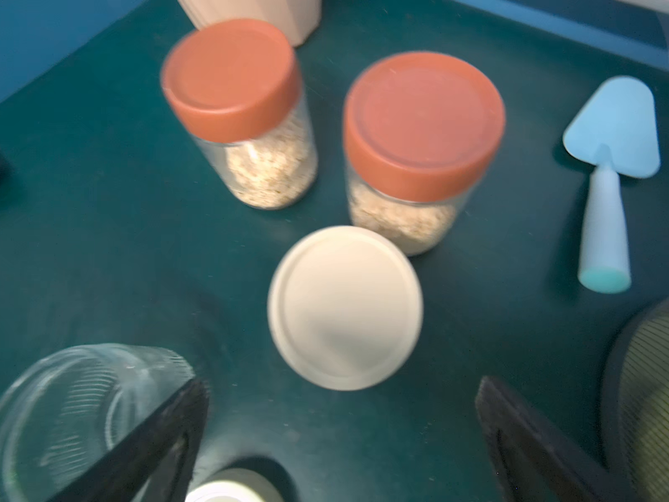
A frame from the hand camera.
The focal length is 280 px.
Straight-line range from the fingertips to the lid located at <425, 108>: 5 in.
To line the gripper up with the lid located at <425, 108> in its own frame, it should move 2 in to the right and 3 in up.
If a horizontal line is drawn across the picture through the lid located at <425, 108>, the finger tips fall below it.
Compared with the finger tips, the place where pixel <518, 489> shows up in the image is lower.
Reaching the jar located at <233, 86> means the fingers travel 2 in to the left, 3 in up and 5 in forward.
